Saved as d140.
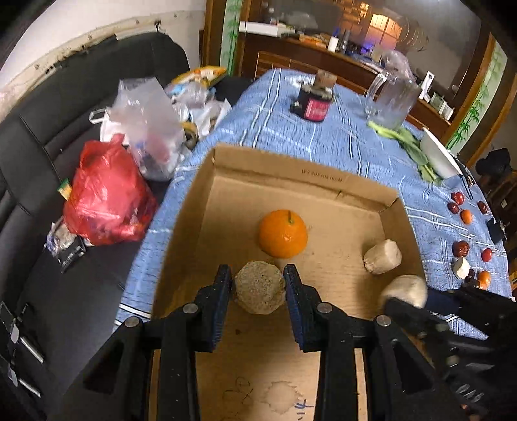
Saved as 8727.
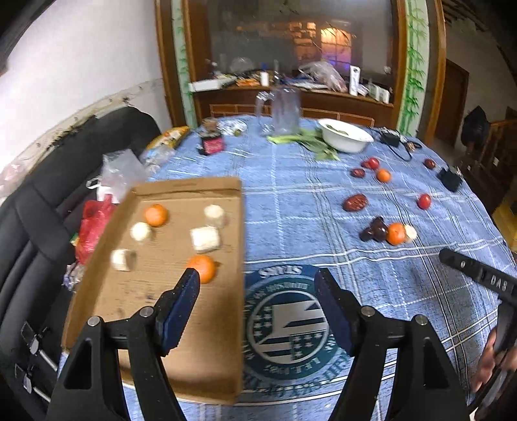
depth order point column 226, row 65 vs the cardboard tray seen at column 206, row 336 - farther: Point column 226, row 65
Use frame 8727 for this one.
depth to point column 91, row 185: 70.6 cm
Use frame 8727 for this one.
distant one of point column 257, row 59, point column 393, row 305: Point column 257, row 59
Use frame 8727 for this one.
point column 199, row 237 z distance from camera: 23.5 cm
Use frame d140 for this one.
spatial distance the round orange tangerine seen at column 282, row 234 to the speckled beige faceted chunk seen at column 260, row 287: 4.2 cm
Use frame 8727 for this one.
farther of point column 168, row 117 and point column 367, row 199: Point column 168, row 117
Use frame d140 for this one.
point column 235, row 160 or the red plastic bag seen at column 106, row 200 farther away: The red plastic bag seen at column 106, row 200
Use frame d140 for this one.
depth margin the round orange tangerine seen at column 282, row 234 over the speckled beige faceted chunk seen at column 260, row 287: 2.7 cm
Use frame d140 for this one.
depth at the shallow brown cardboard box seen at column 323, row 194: 19.2 cm
